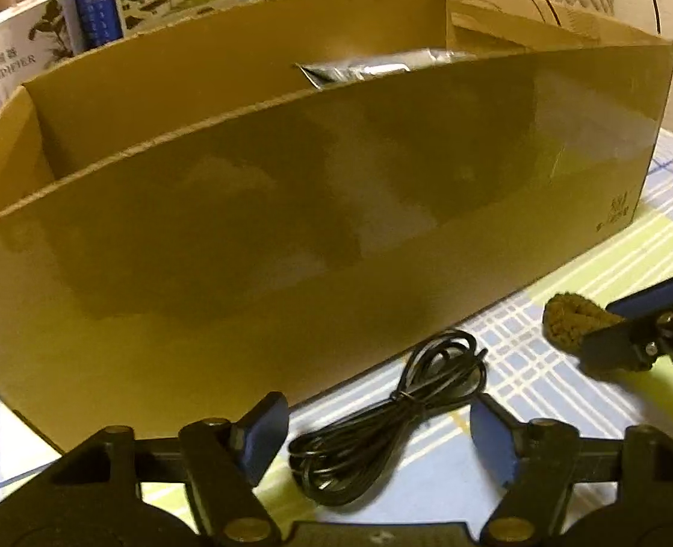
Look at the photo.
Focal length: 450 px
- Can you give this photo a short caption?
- Robot gripper working on a patterned tabletop
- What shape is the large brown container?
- It is a long rectangular box shape with an open top.
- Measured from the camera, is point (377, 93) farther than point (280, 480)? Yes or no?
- no
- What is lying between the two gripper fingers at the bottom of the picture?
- It is a bundled black cable.
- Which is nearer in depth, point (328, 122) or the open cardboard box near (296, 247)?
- point (328, 122)
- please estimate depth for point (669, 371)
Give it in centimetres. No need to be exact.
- 17 cm
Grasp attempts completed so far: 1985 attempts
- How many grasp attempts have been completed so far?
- 1985 attempts
